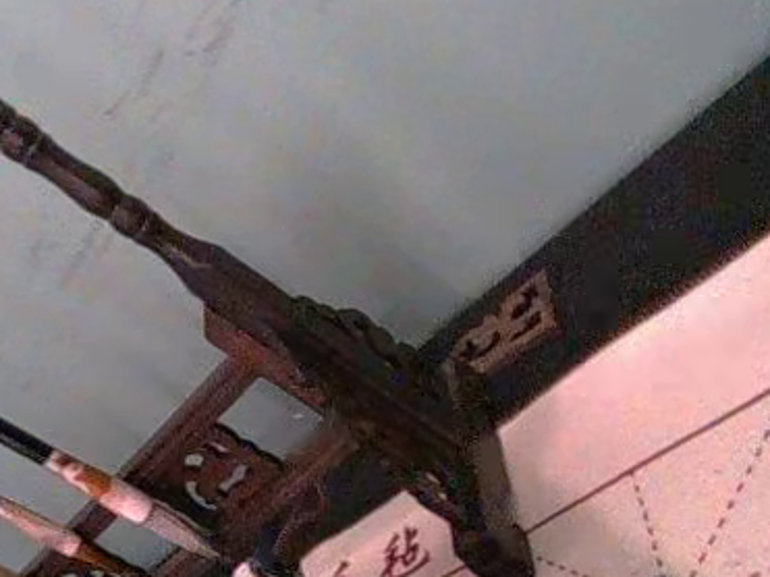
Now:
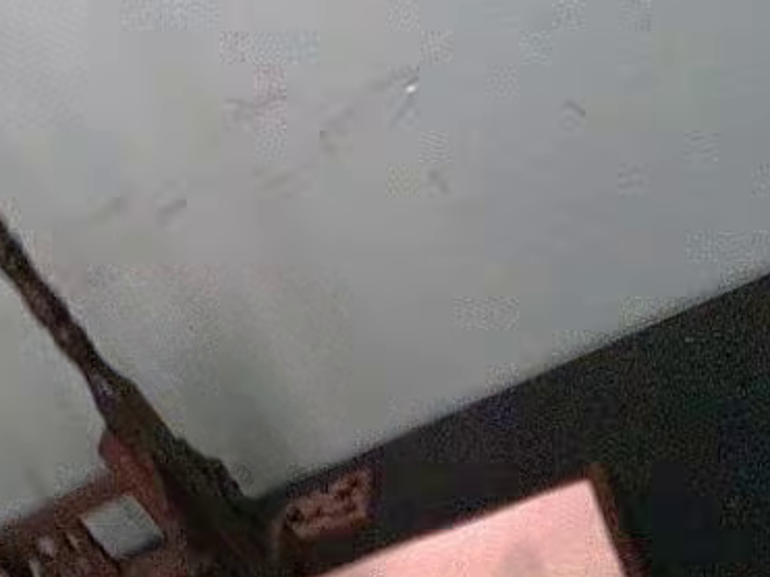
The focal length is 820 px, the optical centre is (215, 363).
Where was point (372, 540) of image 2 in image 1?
[572, 350]
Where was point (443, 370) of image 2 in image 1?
[604, 121]
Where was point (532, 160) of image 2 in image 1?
out of view
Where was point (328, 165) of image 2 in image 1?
out of view
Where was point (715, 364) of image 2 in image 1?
out of view
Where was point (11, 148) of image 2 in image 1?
[22, 42]
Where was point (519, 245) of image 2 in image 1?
out of view
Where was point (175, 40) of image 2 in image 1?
out of view
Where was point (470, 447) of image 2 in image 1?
[666, 201]
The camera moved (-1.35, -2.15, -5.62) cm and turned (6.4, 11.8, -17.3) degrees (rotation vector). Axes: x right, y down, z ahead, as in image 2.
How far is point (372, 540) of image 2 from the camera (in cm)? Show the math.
Same point in image 1: (572, 350)
Lens distortion: small
With the camera's turn undone = (572, 350) rotated by (-6.4, -11.8, 17.3) degrees = (365, 516)
Parallax in y = 516 − 540 = -24 px
Pixels from centre = 516 − 363 = 153 px
Depth = (focal length × move down − pixels from centre × move ahead) ÷ parallax = (820 × (-2.15) − 153 × (-5.62)) ÷ (-24) = (-1763 − (-859.86)) ÷ (-24) = -903.14 ÷ (-24) = 37.6 cm
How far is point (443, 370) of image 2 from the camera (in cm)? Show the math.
Same point in image 1: (604, 121)
Lens distortion: small
With the camera's turn undone = (604, 121) rotated by (-6.4, -11.8, 17.3) degrees = (445, 321)
Parallax in y = 321 − 370 = -49 px
Pixels from centre = 321 − 363 = -42 px
Depth = (focal length × move down − pixels from centre × move ahead) ÷ parallax = (820 × (-2.15) − (-42) × (-5.62)) ÷ (-49) = (-1763 − 236.04) ÷ (-49) = -1999.04 ÷ (-49) = 40.8 cm
